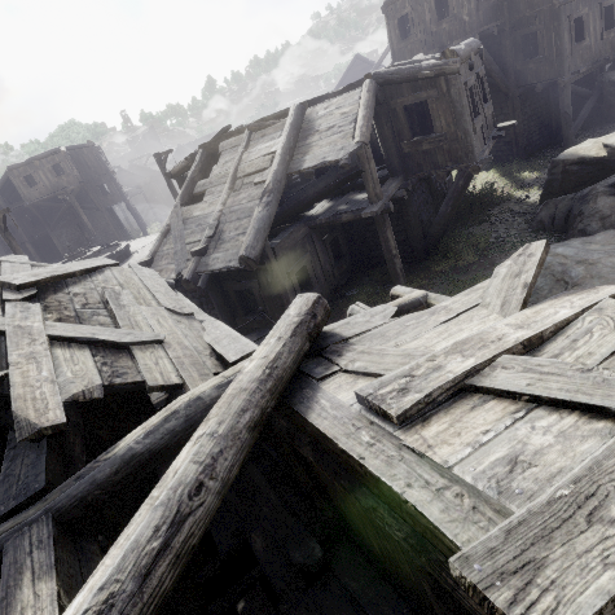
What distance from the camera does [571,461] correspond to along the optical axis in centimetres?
237

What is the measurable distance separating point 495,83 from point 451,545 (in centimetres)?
2268

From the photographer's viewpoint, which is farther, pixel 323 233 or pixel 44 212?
pixel 44 212

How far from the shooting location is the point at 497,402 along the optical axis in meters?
3.02

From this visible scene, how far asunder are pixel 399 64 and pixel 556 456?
1444 centimetres

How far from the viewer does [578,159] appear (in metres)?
12.7

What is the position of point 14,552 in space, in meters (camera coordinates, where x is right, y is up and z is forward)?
(-2.32, -1.95, 3.23)

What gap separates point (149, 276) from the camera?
7603mm

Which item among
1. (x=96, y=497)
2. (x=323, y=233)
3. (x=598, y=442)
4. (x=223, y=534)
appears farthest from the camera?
(x=323, y=233)

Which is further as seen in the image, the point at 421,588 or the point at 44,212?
the point at 44,212

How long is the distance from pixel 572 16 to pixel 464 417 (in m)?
21.6

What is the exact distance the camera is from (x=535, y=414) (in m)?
2.81

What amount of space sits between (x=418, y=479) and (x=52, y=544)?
2853 mm

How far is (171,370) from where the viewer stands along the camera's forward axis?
4769 mm

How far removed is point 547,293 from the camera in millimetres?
9400

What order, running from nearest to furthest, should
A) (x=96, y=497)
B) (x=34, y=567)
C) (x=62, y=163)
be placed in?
(x=34, y=567)
(x=96, y=497)
(x=62, y=163)

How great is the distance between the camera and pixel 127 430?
8546mm

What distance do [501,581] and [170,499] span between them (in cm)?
193

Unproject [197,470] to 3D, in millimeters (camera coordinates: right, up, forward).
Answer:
(-746, -1113, 2774)

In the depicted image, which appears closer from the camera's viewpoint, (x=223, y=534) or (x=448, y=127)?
(x=223, y=534)

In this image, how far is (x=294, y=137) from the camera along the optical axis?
1272 centimetres

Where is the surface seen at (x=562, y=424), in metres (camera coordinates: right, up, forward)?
(1.68, -0.77, 2.68)

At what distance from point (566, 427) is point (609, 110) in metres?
23.9
